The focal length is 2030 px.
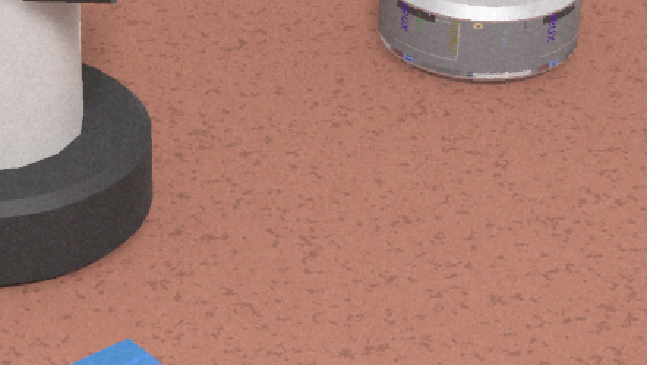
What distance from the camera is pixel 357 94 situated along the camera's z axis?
2.707 feet

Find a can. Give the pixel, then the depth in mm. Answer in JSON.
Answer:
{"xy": [479, 5], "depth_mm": 819}

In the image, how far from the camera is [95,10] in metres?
0.882

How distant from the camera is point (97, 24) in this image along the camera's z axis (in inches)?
34.29

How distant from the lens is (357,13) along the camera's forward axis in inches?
34.91

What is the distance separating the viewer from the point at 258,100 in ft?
2.685

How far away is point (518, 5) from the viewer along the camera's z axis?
2.690 feet
